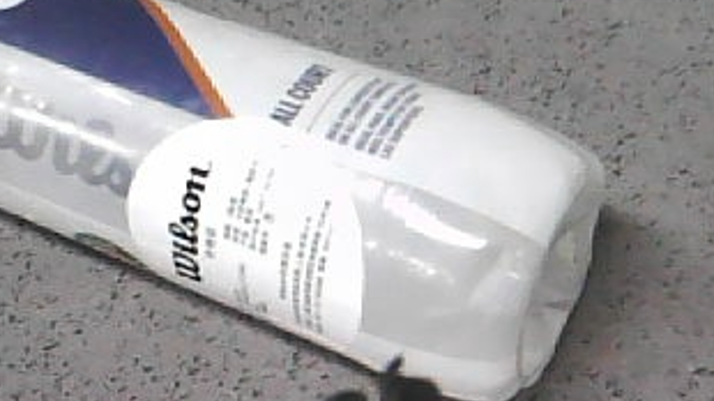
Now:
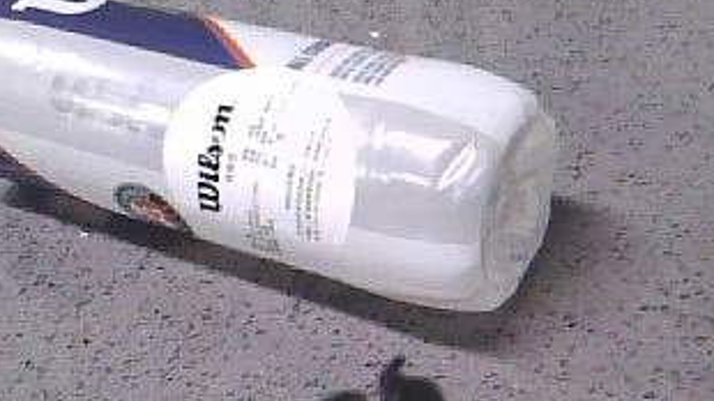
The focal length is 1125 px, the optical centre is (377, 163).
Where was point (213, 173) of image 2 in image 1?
[189, 246]
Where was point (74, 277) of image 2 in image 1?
[38, 308]
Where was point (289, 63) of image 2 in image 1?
[274, 112]
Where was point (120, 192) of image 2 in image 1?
[81, 237]
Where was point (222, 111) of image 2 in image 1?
[195, 175]
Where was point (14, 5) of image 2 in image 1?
out of view
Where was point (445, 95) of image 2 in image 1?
[471, 169]
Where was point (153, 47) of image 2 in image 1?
[102, 72]
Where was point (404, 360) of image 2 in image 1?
out of view
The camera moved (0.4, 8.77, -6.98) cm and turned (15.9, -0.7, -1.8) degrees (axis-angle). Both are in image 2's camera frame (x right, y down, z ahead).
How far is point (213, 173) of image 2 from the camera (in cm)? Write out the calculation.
In image 1: (189, 246)
Lens distortion: small
Corrected for the turn = (189, 246) rotated by (-15.9, 0.7, 1.8) degrees = (184, 568)
Disparity in y = 568 − 173 = 395 px
Pixels from centre = 568 − 163 = 405 px
Depth = (focal length × move down − pixels from centre × move ahead) ÷ disparity = (1125 × 8.77 − 405 × (-6.98)) ÷ 395 = (9866.25 − (-2826.9)) ÷ 395 = 12693.15 ÷ 395 = 32.1 cm
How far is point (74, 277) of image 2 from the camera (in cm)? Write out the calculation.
In image 1: (38, 308)
Lens distortion: small
Corrected for the turn = (38, 308) rotated by (-15.9, 0.7, 1.8) degrees = (17, 633)
Disparity in y = 633 − 277 = 356 px
Pixels from centre = 633 − 163 = 470 px
Depth = (focal length × move down − pixels from centre × move ahead) ÷ disparity = (1125 × 8.77 − 470 × (-6.98)) ÷ 356 = (9866.25 − (-3280.6)) ÷ 356 = 13146.85 ÷ 356 = 36.9 cm
